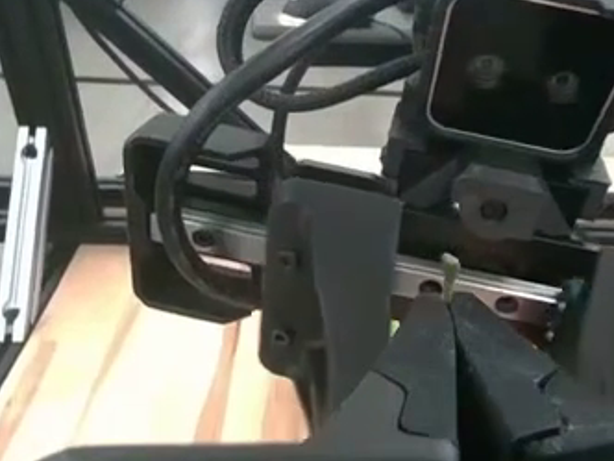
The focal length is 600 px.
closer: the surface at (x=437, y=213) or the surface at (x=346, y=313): The surface at (x=346, y=313)
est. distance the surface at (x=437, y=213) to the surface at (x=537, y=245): 2.7 cm
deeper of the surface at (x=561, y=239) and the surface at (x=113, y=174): The surface at (x=113, y=174)
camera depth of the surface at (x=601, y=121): 13.6 cm
